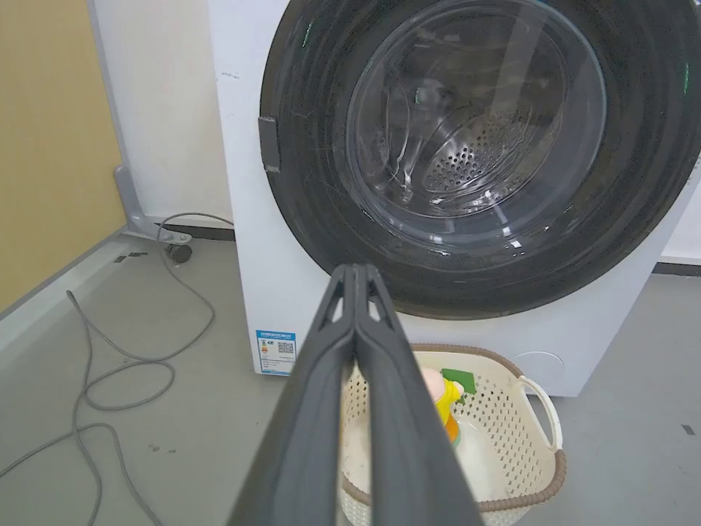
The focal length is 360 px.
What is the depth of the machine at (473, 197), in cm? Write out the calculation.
Actual span ~ 59.4 cm
Edge pixels: (231, 197), (689, 197)
Span in the image = 689 - 231 = 458 px
Depth = focal length * actual span / span in the image = 360 * 59.4 / 458 = 46.7 cm
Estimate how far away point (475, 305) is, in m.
0.504
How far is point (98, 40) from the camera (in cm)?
84.5
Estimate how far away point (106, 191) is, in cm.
94.5
